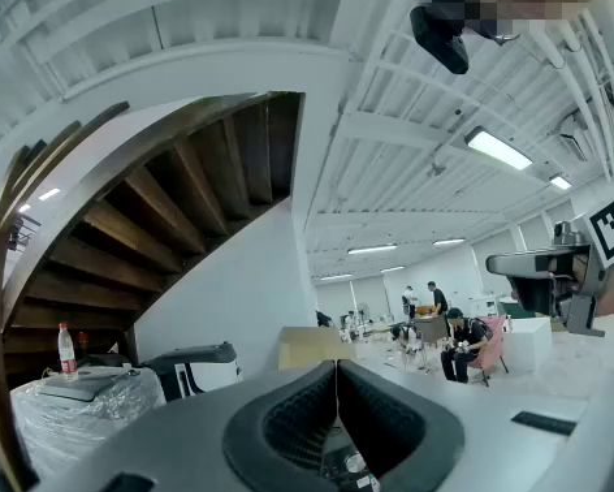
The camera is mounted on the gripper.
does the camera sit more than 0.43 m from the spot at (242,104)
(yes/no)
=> Yes
